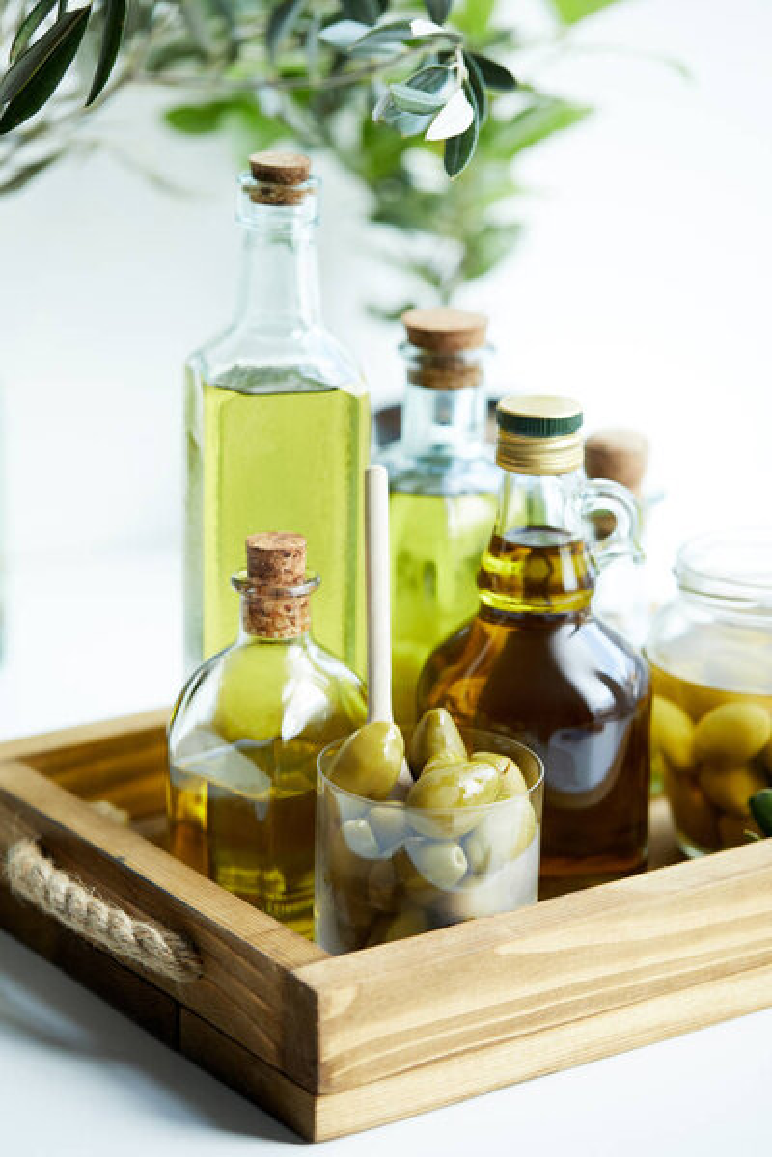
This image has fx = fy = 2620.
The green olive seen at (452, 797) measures 1 inch across.
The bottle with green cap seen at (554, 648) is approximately 3 inches in width.
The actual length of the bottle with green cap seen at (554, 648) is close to 8 inches.
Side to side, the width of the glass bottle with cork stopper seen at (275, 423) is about 3 inches.
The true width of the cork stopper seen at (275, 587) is 1 inch.
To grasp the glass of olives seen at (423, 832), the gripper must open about 3 inches.
